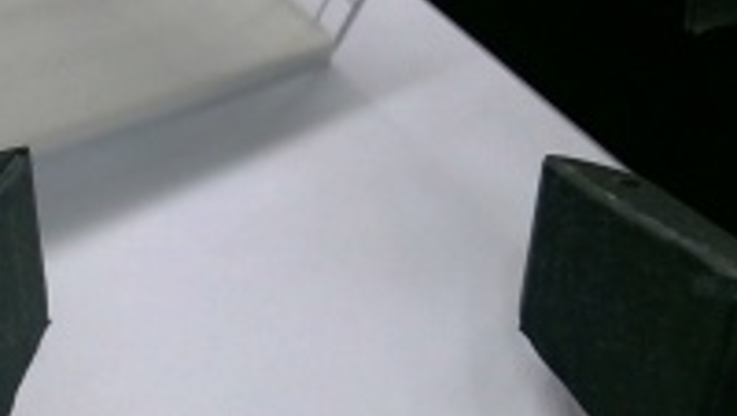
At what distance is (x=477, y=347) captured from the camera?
1.171 ft

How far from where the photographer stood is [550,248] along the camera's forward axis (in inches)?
4.31

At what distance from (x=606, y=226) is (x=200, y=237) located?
0.790 ft

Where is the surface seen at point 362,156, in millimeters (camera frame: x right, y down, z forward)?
(-4, -26, 413)

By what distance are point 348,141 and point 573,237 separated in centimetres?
31.7

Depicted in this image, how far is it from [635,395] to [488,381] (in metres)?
0.259

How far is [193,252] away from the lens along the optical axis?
1.022 feet

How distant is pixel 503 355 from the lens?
362 millimetres

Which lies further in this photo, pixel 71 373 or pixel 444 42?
pixel 444 42

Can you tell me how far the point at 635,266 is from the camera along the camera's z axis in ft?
0.307

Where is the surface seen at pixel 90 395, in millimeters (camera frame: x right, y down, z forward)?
(-90, 61, 247)

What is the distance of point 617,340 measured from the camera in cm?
9.7

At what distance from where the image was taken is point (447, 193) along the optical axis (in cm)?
42.7

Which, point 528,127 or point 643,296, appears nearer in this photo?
point 643,296

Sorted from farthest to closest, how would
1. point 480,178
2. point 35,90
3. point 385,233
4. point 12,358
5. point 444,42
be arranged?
1. point 444,42
2. point 480,178
3. point 385,233
4. point 35,90
5. point 12,358

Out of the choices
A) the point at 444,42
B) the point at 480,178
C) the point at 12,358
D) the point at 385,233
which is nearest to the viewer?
the point at 12,358

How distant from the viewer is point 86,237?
0.290 metres

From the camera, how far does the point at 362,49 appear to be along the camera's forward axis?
1.613 feet

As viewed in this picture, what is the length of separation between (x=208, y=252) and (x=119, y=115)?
71 mm

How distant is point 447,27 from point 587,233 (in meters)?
0.486

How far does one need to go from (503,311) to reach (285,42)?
0.576 feet

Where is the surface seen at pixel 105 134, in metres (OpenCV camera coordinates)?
(-0.112, -0.032, 0.328)

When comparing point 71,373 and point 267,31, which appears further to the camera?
point 267,31
